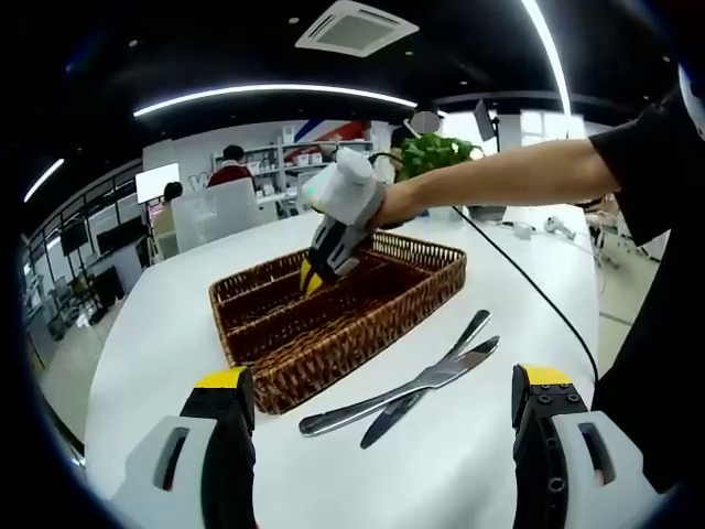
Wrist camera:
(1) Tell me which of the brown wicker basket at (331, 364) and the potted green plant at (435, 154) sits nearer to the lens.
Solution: the brown wicker basket
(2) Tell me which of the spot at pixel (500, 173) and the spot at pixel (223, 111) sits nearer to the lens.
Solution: the spot at pixel (500, 173)
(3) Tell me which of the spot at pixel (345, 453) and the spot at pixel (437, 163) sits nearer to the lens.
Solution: the spot at pixel (345, 453)
